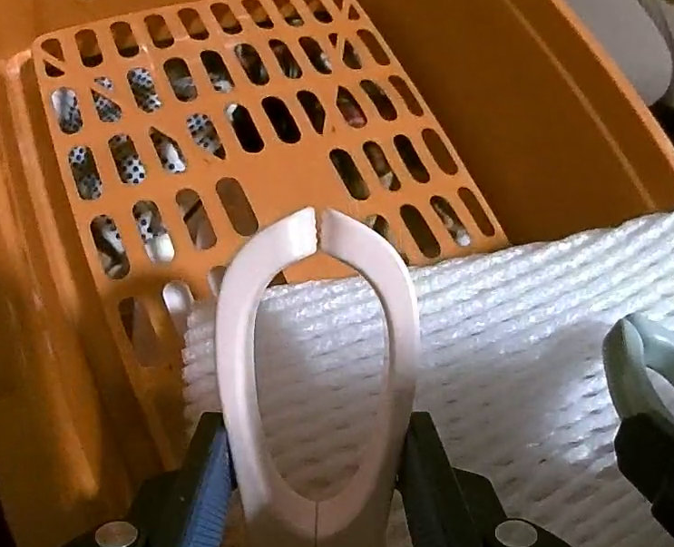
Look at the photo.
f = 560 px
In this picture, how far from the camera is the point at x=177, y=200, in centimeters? Around 21.0 cm
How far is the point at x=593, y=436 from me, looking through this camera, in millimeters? Around 140 mm
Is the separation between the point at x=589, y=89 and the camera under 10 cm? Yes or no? No
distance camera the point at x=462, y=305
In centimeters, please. Around 15.5 cm
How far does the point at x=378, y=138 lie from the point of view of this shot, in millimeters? Around 239 mm
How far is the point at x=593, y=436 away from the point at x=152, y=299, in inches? Around 5.9 in
